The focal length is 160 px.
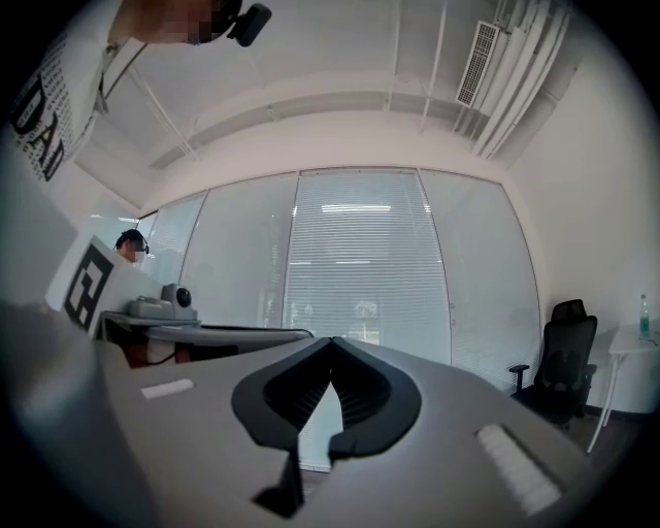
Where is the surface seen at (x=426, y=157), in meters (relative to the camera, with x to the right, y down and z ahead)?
(1.028, -1.110, 1.342)

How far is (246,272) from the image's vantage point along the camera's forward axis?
112.8 centimetres

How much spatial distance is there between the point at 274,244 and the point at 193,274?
2.902ft

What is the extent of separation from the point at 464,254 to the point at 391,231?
0.63 m

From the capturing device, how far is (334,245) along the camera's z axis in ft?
3.69

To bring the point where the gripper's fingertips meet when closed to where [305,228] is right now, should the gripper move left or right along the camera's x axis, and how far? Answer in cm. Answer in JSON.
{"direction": "left", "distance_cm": 18.8}

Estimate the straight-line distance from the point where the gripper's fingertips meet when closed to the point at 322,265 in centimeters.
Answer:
98.2

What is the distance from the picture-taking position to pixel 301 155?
1.46m

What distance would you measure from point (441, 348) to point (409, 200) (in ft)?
3.79

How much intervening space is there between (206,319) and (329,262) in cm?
112.2

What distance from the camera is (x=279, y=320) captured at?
99.7 cm

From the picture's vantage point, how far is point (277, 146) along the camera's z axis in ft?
5.12

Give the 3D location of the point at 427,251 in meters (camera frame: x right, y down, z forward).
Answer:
(0.718, -0.069, 1.049)

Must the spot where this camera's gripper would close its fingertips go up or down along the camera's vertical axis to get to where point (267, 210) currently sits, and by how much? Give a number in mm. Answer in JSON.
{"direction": "up", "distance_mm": 488}

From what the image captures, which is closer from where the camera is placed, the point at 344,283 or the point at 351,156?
the point at 344,283

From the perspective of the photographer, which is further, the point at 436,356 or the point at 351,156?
the point at 351,156

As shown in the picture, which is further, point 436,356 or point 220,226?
point 220,226

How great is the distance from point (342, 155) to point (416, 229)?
40.76 inches

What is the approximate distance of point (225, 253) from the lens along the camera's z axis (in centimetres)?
120.4

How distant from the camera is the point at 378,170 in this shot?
1328 mm

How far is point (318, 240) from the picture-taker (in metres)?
1.15

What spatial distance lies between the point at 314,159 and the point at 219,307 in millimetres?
1628

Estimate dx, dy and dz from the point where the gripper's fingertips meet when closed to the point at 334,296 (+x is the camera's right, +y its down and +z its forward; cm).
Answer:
(3.2, 18.6, 90.5)

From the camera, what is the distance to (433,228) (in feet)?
3.61

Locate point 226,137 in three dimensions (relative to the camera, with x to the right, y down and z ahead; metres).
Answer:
(-1.682, -1.980, 1.842)
